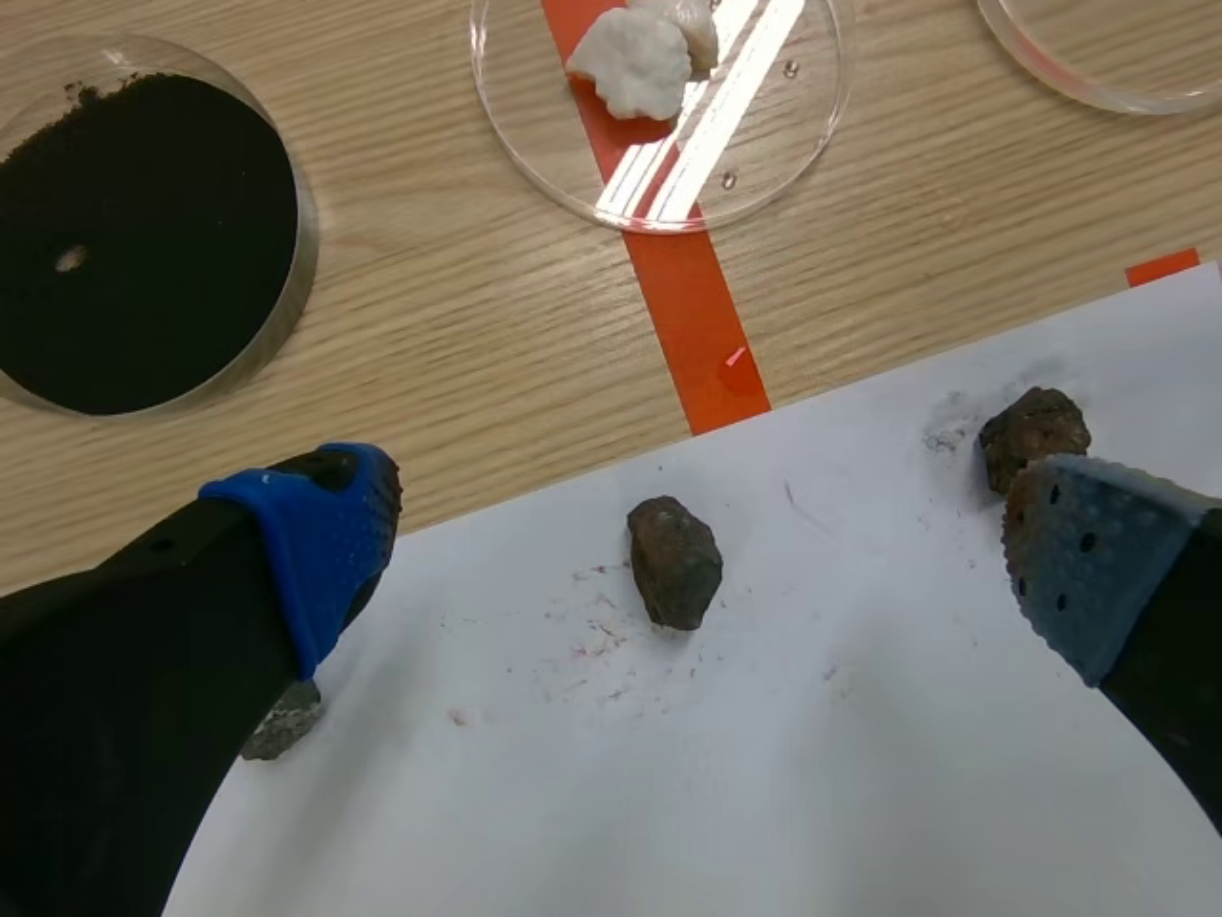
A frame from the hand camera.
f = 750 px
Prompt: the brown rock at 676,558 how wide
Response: 19 mm

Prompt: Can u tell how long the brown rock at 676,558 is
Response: 29 mm

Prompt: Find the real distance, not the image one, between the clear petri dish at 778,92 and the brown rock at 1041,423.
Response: 103 mm

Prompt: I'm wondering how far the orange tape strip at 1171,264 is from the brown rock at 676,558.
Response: 148 mm

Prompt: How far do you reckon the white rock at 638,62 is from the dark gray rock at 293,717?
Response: 165 mm

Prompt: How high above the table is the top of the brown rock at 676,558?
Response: 18 mm

